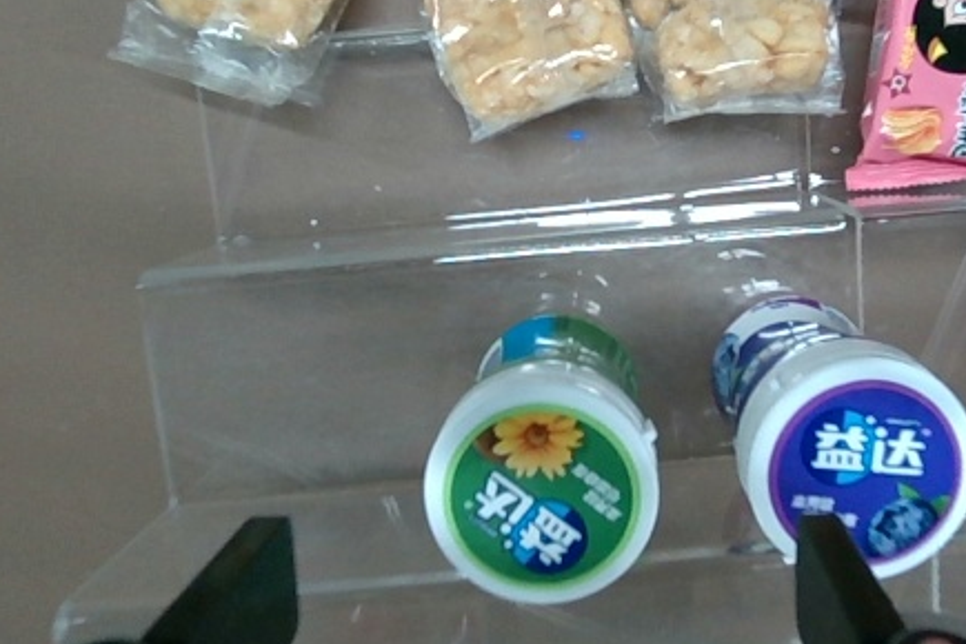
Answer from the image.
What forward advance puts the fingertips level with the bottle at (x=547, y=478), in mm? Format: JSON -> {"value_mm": 41}
